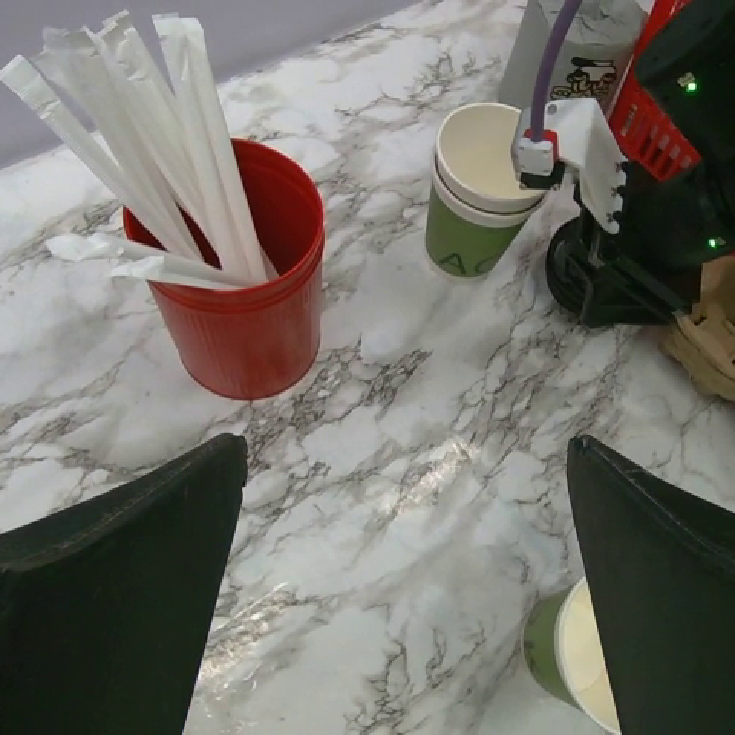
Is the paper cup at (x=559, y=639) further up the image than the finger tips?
No.
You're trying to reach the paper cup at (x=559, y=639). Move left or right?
Aligning the TCP with the paper cup at (x=559, y=639) requires a shift to the right.
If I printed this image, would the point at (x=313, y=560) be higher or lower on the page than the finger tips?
The point at (x=313, y=560) is lower in the image.
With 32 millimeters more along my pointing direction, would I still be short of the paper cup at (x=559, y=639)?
no
